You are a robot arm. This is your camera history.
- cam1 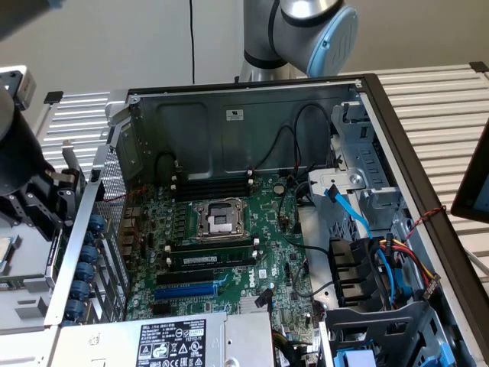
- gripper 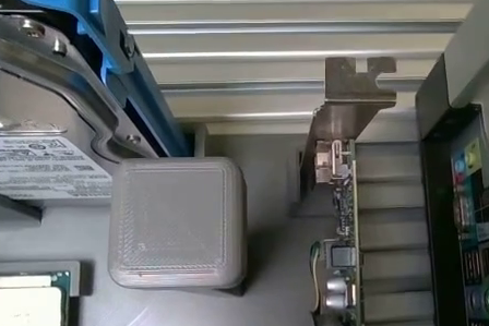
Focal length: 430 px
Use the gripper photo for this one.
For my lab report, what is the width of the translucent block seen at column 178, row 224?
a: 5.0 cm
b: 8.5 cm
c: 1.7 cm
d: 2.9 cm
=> d
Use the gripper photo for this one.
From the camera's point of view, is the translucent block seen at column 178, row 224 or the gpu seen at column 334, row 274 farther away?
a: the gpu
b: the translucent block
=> a
